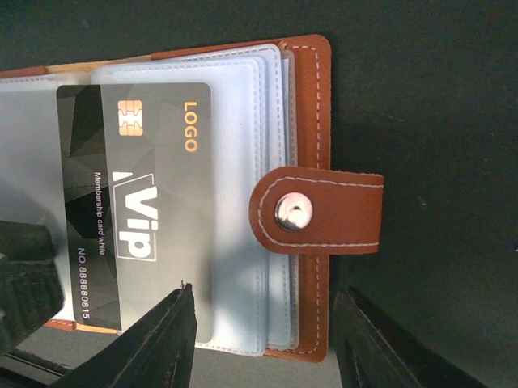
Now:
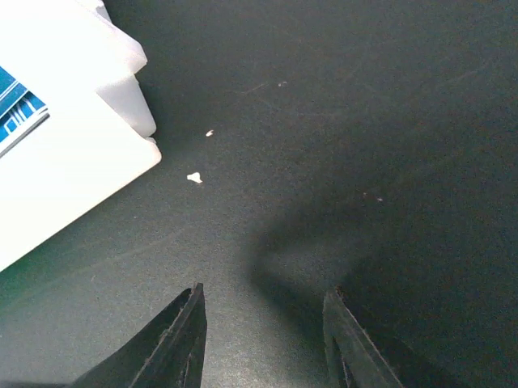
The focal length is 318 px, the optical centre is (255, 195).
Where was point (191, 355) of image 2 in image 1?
on the gripper
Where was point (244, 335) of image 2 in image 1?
out of view
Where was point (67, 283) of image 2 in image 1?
out of view
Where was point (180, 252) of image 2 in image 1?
out of view
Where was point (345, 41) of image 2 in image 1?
out of view
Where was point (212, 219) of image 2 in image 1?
out of view
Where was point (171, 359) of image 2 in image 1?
on the gripper
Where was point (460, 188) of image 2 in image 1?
out of view
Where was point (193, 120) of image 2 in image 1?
out of view
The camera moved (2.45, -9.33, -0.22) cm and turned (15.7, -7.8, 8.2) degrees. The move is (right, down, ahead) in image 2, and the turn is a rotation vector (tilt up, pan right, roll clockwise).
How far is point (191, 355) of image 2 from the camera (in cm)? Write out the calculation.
Match in image 1: it moves with the camera, so can't triangulate
Depth ≈ 8.0 cm
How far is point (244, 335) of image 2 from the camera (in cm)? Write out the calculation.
Match in image 1: out of view, so can't triangulate
Depth ≈ 11.0 cm
